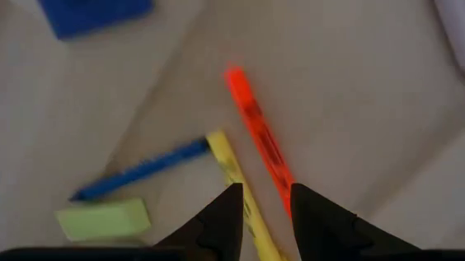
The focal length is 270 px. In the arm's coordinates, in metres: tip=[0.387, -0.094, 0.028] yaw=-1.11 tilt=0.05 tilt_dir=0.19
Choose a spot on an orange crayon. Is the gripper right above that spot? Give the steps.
Orange crayon: at (256, 128)
Where the gripper would land: (264, 168)
Error right in the picture: about -0.005 m
Error up in the picture: about 0.022 m
Picture right, in the arm's axes = (cos(yaw), sin(yaw)) = (cos(-1.11), sin(-1.11)) = (0.445, -0.896)
Picture up, in the arm's axes = (-sin(yaw), cos(yaw)) = (0.896, 0.445)
Move = error right * picture right + error up * picture up = -0.005 * (0.445, -0.896) + 0.022 * (0.896, 0.445) = (0.017, 0.014) m
Target = tip + move = (0.387, -0.094) + (0.017, 0.014) = (0.404, -0.080) m
Length of the move = sqrt(0.017^2 + 0.014^2) = 0.022 m
Lined up (within 0.02 m)? 0.022 >= 0.02, so no
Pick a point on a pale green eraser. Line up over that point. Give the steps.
Pale green eraser: at (102, 220)
Where the gripper would land: (264, 168)
Error right in the picture: about -0.092 m
Error up in the picture: about -0.033 m
Picture right, in the arm's axes = (cos(yaw), sin(yaw)) = (cos(-1.11), sin(-1.11)) = (0.445, -0.896)
Picture up, in the arm's axes = (-sin(yaw), cos(yaw)) = (0.896, 0.445)
Move = error right * picture right + error up * picture up = -0.092 * (0.445, -0.896) + (-0.033) * (0.896, 0.445) = (-0.071, 0.068) m
Target = tip + move = (0.387, -0.094) + (-0.071, 0.068) = (0.316, -0.026) m
Length of the move = sqrt((-0.071)^2 + 0.068^2) = 0.098 m
Lined up already (within 0.02 m)? 0.098 >= 0.02, so no
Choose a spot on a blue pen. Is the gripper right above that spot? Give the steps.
Blue pen: at (141, 170)
Where the gripper would land: (264, 168)
Error right in the picture: about -0.065 m
Error up in the picture: about -0.001 m
Picture right, in the arm's axes = (cos(yaw), sin(yaw)) = (cos(-1.11), sin(-1.11)) = (0.445, -0.896)
Picture up, in the arm's axes = (-sin(yaw), cos(yaw)) = (0.896, 0.445)
Move = error right * picture right + error up * picture up = -0.065 * (0.445, -0.896) + (-0.001) * (0.896, 0.445) = (-0.030, 0.058) m
Target = tip + move = (0.387, -0.094) + (-0.030, 0.058) = (0.357, -0.036) m
Length of the move = sqrt((-0.030)^2 + 0.058^2) = 0.065 m
Lined up (within 0.02 m)? 0.065 >= 0.02, so no
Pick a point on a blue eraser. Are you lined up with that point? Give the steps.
Blue eraser: at (96, 15)
Where the gripper would land: (264, 168)
Error right in the picture: about -0.073 m
Error up in the picture: about 0.073 m
Picture right, in the arm's axes = (cos(yaw), sin(yaw)) = (cos(-1.11), sin(-1.11)) = (0.445, -0.896)
Picture up, in the arm's axes = (-sin(yaw), cos(yaw)) = (0.896, 0.445)
Move = error right * picture right + error up * picture up = -0.073 * (0.445, -0.896) + 0.073 * (0.896, 0.445) = (0.033, 0.098) m
Target = tip + move = (0.387, -0.094) + (0.033, 0.098) = (0.420, 0.004) m
Length of the move = sqrt(0.033^2 + 0.098^2) = 0.103 m
Lined up (within 0.02 m)? 0.103 >= 0.02, so no
